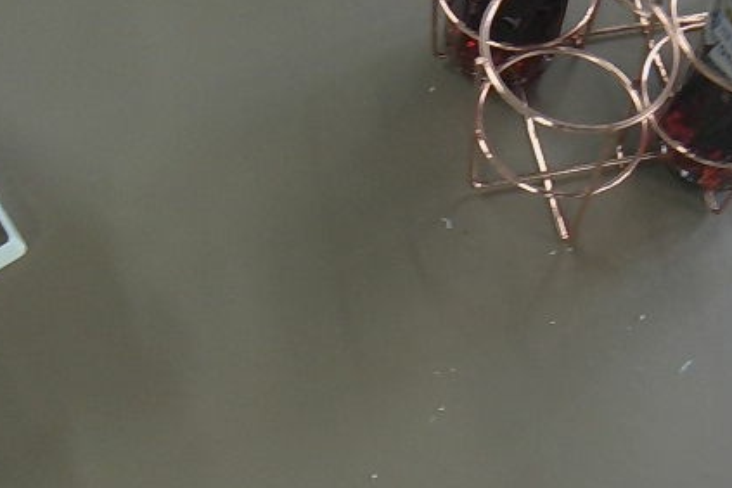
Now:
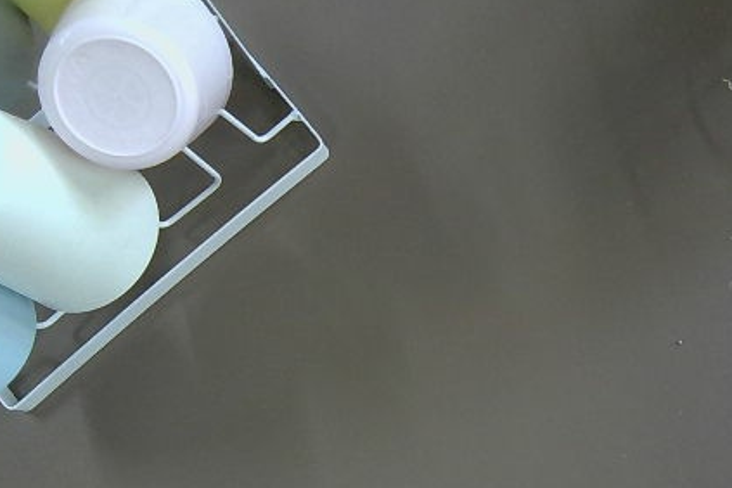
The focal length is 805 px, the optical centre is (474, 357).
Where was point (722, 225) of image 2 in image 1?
[427, 360]
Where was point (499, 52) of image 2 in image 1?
[223, 168]
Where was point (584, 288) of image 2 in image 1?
[277, 413]
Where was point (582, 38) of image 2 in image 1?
[309, 164]
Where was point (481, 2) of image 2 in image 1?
[213, 118]
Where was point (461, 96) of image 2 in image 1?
[177, 206]
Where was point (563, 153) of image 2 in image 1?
[275, 273]
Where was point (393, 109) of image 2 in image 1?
[103, 212]
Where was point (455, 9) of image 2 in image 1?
[185, 122]
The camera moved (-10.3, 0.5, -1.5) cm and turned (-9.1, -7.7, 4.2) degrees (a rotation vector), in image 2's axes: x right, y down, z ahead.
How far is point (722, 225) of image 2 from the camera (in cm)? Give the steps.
Same point in image 1: (427, 360)
Lens distortion: small
Without the rotation = (427, 360) rotated by (9.1, 7.7, -4.2) degrees = (531, 230)
Disparity in x = 531 - 722 = -191 px
Pixels from centre = 531 - 474 = 57 px
Depth = (focal length × move right - pixels from centre × move ahead) / disparity = (805 × (-10.3) - 57 × (-1.5)) / (-191) = (-8291.5 - (-85.5)) / (-191) = -8206 / (-191) = 43.0 cm
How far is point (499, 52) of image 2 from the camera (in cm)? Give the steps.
Same point in image 1: (223, 168)
Lens distortion: small
Without the rotation = (223, 168) rotated by (9.1, 7.7, -4.2) degrees = (311, 51)
Disparity in x = 311 - 499 = -188 px
Pixels from centre = 311 - 474 = -163 px
Depth = (focal length × move right - pixels from centre × move ahead) / disparity = (805 × (-10.3) - (-163) × (-1.5)) / (-188) = (-8291.5 - 244.5) / (-188) = -8536 / (-188) = 45.4 cm
